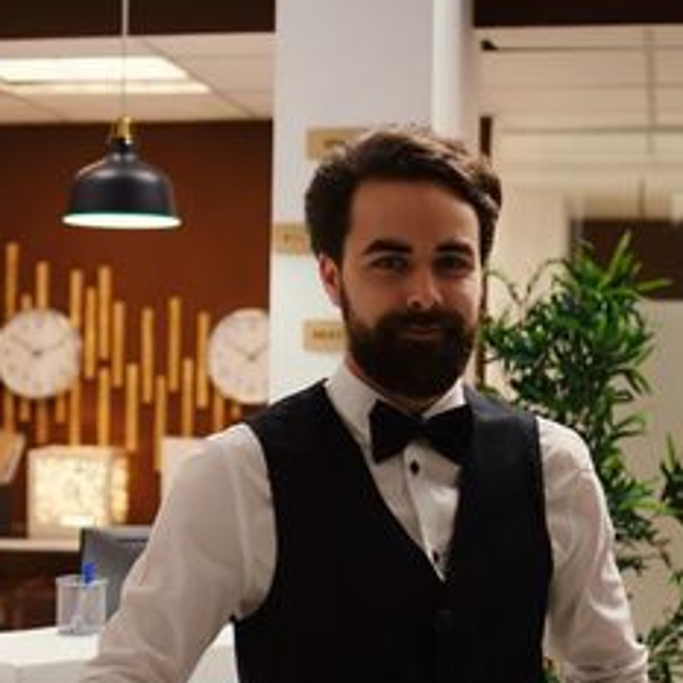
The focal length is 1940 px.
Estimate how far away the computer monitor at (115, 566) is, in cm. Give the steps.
Endpoints: (106, 527), (107, 619)
True size ≈ 17.6 cm
Size in pixels = √((107 - 106)² + (619 - 527)²) = 92 px
Depth = focal length × true size / size in pixels = 1940 × 17.6 / 92 = 371.1 cm
